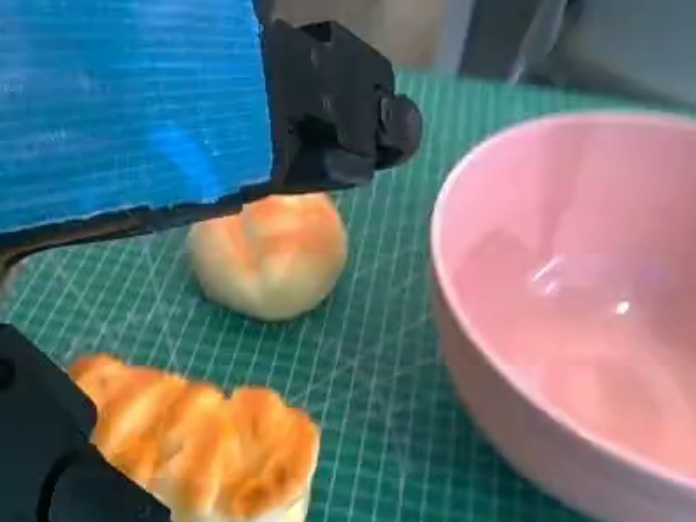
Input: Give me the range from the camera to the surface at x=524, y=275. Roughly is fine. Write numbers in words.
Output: thirty-four centimetres
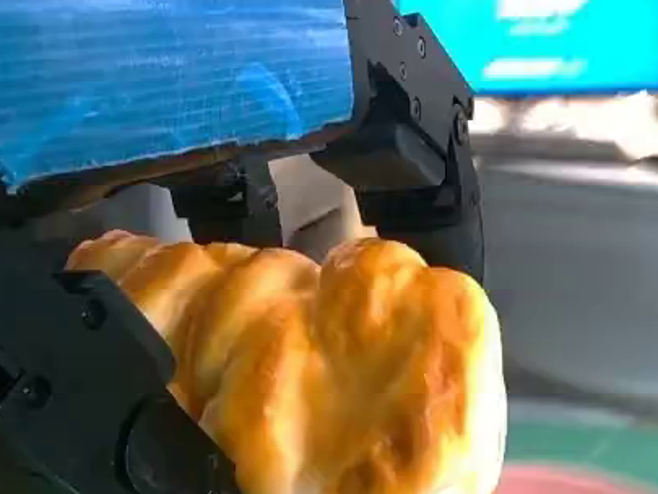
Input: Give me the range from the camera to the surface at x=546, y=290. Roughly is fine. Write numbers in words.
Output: one hundred four centimetres
